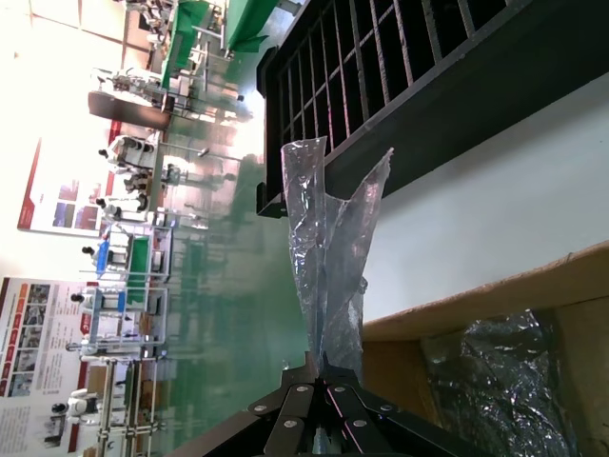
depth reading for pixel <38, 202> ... 5.9 meters
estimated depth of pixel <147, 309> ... 5.8 meters
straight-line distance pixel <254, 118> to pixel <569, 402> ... 3.5 meters
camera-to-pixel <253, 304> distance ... 3.1 meters
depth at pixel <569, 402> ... 0.3 meters
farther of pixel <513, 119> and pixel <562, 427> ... pixel <513, 119>
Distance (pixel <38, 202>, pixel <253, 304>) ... 4.8 meters
